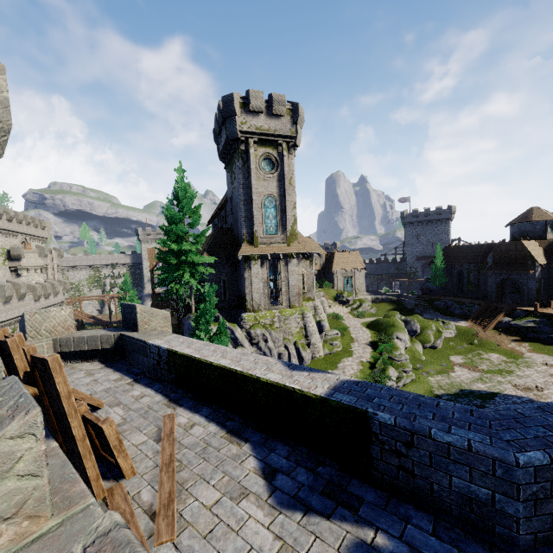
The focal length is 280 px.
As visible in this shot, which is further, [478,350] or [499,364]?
[478,350]

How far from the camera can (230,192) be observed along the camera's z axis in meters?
29.9

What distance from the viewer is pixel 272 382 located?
206 inches

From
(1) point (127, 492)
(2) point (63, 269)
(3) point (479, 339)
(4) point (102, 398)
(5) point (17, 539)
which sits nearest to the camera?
(5) point (17, 539)

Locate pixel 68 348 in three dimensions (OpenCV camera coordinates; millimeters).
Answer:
(-7175, 2491, 9547)

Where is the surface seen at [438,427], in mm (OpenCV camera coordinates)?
(2108, 1962, 3598)

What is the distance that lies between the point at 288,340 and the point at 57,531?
25009mm

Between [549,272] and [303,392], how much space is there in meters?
49.9

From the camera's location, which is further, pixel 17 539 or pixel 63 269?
pixel 63 269

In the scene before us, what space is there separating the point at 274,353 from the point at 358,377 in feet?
24.6

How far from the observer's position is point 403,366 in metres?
25.6

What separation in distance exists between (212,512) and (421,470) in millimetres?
2830

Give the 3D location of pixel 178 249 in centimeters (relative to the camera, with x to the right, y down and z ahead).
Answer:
(-820, -228, 2312)

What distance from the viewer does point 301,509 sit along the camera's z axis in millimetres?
3660

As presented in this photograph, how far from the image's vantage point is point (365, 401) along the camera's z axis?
170 inches

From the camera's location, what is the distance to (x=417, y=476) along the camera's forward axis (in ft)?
12.0

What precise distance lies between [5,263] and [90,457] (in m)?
57.2

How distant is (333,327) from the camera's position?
3416cm

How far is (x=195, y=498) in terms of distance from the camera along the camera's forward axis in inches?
155

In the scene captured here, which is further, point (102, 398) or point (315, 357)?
point (315, 357)

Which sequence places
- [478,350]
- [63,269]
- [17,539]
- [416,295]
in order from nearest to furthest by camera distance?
[17,539] < [478,350] < [416,295] < [63,269]

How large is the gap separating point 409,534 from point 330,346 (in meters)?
27.2

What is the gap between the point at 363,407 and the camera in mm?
4160
